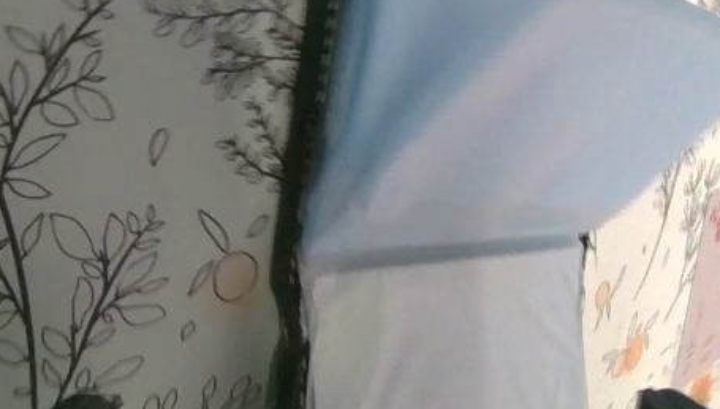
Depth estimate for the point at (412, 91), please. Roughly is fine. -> about 128 millimeters
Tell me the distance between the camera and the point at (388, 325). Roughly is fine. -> about 147 millimeters
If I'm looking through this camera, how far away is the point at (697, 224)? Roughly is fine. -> about 245 millimeters
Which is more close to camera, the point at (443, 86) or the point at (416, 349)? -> the point at (443, 86)
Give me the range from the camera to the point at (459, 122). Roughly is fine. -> about 140 millimeters
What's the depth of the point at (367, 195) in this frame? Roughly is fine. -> about 134 millimeters
